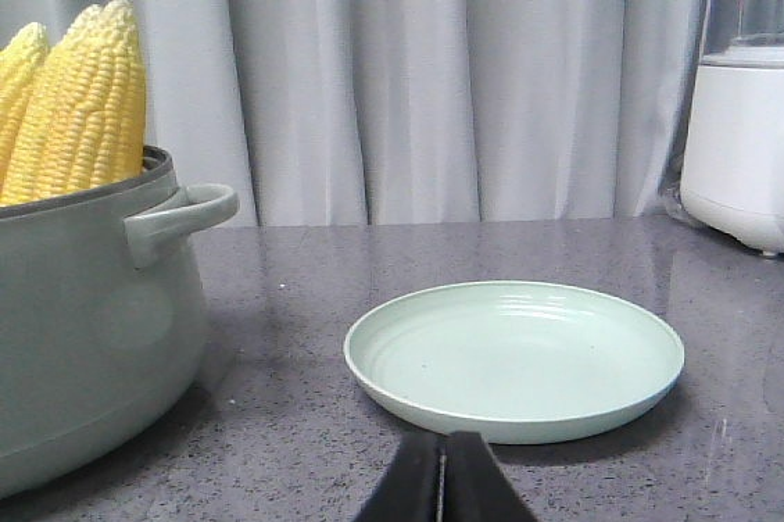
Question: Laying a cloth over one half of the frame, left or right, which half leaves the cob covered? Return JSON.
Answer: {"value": "left"}

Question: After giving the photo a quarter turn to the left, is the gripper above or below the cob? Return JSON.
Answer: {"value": "above"}

